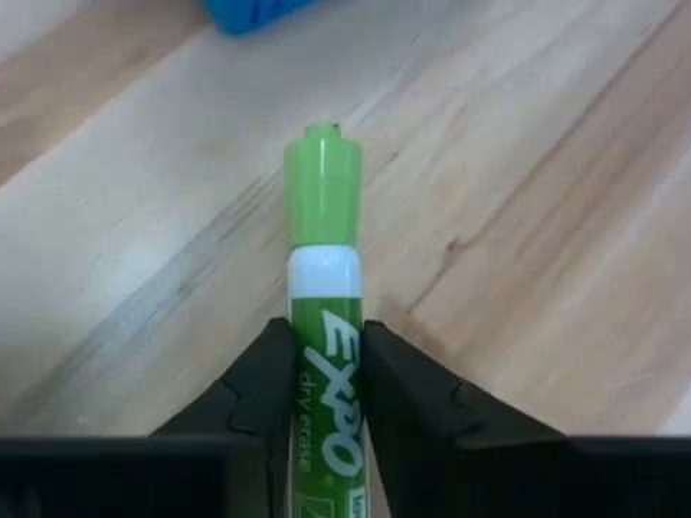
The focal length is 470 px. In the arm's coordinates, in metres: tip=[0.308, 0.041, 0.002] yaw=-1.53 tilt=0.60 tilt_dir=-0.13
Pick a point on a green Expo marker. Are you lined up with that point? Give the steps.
Green Expo marker: at (324, 288)
Going straight down, the gripper lands at: (329, 344)
Offset right in the picture ≈ -0.004 m
Offset up in the picture ≈ 0.010 m
Picture right, in the arm's axes = (cos(yaw), sin(yaw)) = (cos(-1.53), sin(-1.53)) = (0.041, -0.999)
Picture up, in the arm's axes = (-sin(yaw), cos(yaw)) = (0.999, 0.041)
Move = offset right × picture right + offset up × picture up = -0.004 × (0.041, -0.999) + 0.010 × (0.999, 0.041) = (0.010, 0.004) m
New position = tip + move = (0.308, 0.041) + (0.010, 0.004) = (0.318, 0.045) m
Distance to move = √(0.010² + 0.004²) = 0.011 m
Lined up (within 0.02 m)? 0.011 < 0.02, so yes
